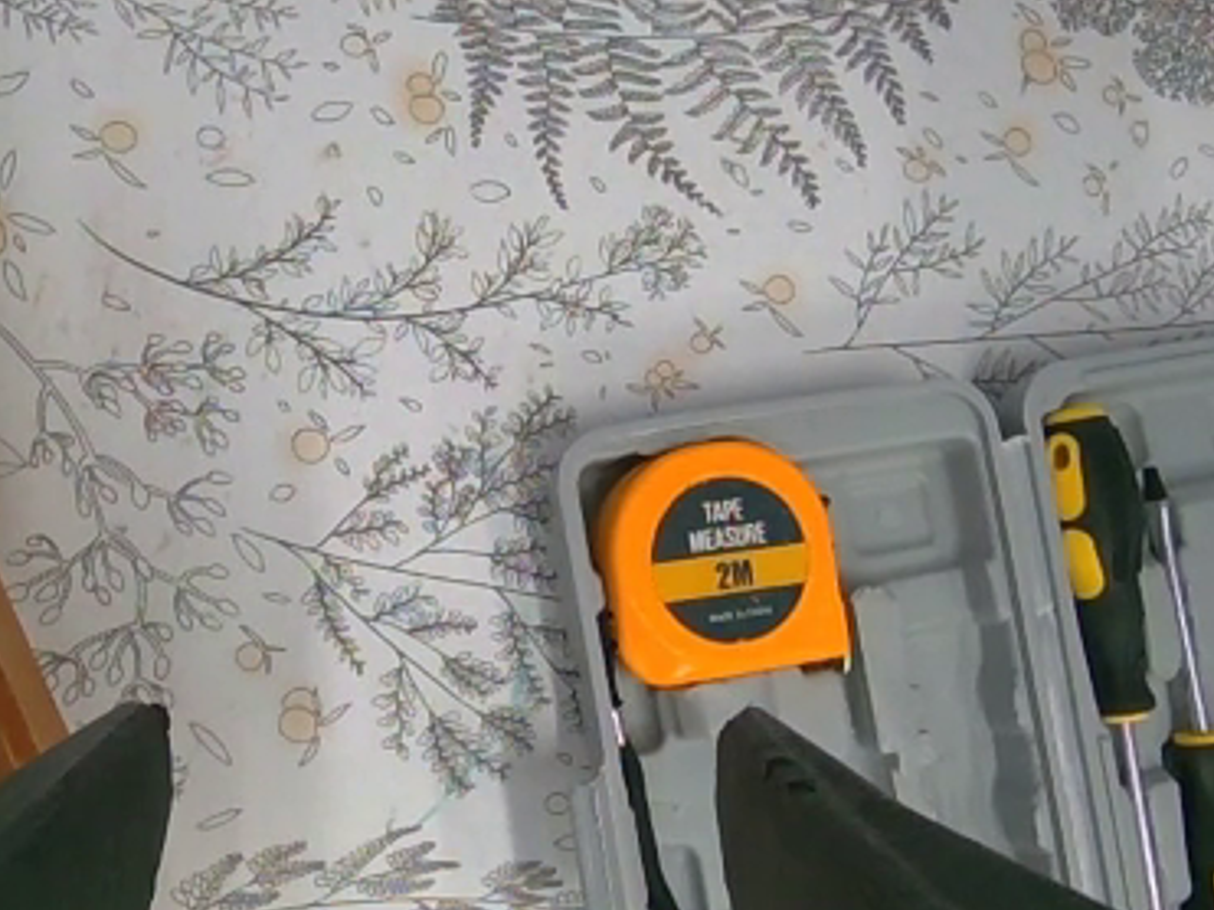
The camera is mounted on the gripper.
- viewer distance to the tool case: 0.341 metres.
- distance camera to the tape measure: 0.309 metres.
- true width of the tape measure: 0.057 metres.
